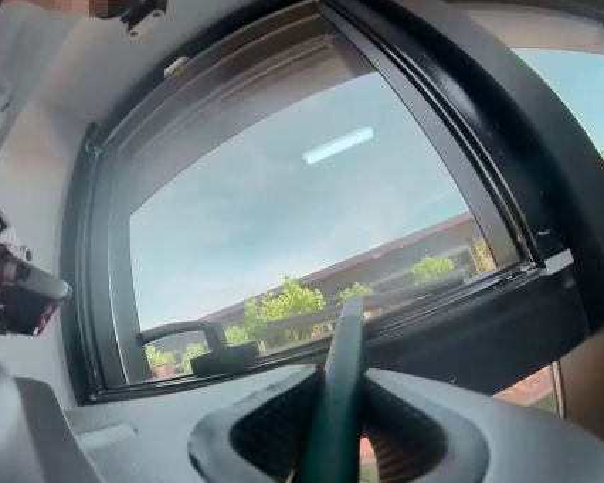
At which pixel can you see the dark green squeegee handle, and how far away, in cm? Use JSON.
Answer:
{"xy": [332, 418], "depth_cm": 7.6}

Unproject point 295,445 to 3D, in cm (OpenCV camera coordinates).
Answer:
(-0.7, 8.7, 7.0)

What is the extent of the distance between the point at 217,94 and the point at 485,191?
0.707m

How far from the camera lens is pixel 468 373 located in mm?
120

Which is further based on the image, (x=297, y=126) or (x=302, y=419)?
(x=297, y=126)

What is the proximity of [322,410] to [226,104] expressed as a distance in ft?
2.385

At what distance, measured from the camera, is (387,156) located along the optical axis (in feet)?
1.411

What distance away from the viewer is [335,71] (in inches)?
19.69

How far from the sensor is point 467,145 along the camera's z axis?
18.8 centimetres

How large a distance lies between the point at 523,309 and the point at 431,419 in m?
0.160

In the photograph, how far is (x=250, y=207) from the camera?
1.738ft

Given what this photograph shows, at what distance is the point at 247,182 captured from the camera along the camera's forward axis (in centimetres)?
54.7

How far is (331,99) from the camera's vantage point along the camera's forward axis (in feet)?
1.649

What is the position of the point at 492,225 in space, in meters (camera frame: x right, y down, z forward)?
(0.213, -0.024, 0.187)

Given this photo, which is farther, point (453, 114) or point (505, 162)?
point (453, 114)

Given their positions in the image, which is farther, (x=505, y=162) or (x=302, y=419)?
(x=505, y=162)

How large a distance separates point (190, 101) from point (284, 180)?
0.412 m

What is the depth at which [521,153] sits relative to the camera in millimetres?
133
